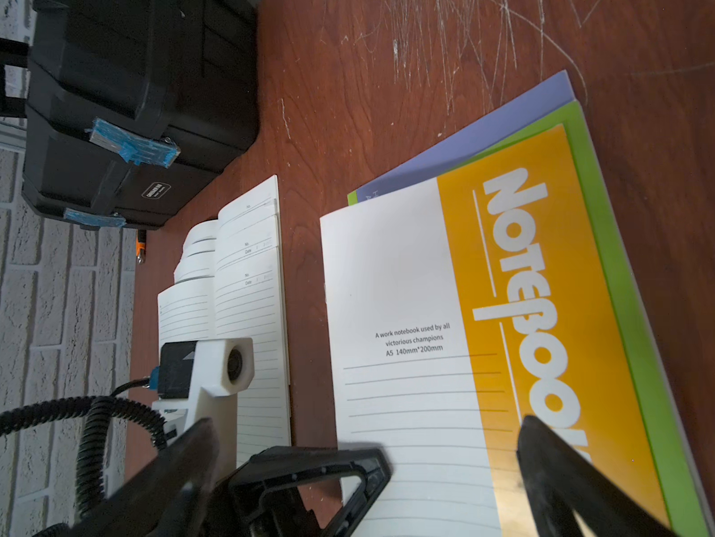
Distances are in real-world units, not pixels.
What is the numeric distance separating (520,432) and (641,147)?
122 millimetres

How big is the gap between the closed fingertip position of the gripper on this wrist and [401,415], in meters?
0.093

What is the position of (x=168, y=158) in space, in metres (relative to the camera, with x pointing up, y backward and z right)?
(0.114, -0.342, -0.208)

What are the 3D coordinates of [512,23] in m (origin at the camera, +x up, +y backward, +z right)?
(0.128, -0.162, 0.087)

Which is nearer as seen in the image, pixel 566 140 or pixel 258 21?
pixel 566 140

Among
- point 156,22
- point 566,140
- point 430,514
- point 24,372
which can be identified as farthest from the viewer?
point 24,372

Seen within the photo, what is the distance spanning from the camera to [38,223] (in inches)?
26.43

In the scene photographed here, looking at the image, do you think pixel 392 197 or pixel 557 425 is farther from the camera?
pixel 392 197

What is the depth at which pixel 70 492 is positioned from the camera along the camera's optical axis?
640mm

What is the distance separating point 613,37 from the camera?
130 millimetres

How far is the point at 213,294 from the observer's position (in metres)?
0.393

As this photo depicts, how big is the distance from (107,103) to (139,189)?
175 millimetres

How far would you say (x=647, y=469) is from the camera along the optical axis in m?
0.111

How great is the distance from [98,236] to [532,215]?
917mm

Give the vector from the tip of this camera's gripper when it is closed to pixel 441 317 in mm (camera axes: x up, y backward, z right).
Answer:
(23, -74, 43)

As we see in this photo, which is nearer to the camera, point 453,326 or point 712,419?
point 712,419

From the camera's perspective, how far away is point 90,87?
0.858 feet

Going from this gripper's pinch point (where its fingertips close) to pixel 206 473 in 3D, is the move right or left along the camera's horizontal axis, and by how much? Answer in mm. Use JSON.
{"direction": "left", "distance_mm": 50}

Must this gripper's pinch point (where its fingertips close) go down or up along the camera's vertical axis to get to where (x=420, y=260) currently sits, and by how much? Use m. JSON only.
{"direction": "up", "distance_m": 0.054}

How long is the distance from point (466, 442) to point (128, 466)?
0.758m

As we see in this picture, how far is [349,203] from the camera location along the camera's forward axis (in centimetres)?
23.7

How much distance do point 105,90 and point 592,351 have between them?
388 millimetres

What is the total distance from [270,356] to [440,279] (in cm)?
20.3

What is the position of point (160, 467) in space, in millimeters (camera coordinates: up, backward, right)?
(-45, -76, -48)

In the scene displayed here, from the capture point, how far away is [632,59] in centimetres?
12.5

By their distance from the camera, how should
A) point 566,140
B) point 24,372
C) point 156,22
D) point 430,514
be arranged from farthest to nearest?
1. point 24,372
2. point 156,22
3. point 430,514
4. point 566,140

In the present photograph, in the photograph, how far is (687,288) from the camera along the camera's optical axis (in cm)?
11.0
